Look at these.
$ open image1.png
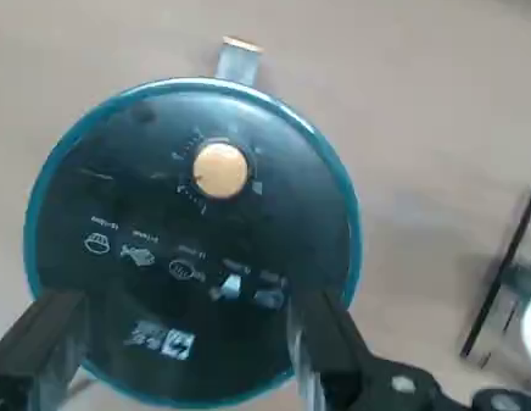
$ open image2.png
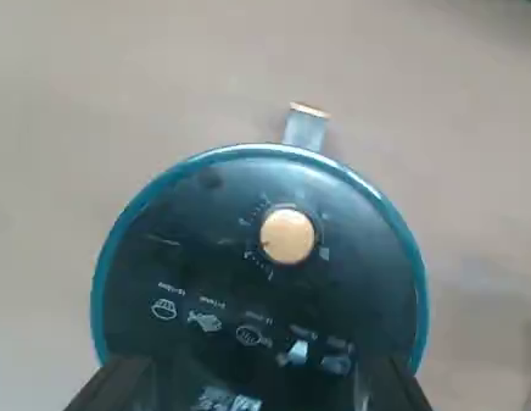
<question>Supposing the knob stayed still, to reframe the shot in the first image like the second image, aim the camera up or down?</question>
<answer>up</answer>
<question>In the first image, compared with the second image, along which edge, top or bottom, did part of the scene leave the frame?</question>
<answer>top</answer>
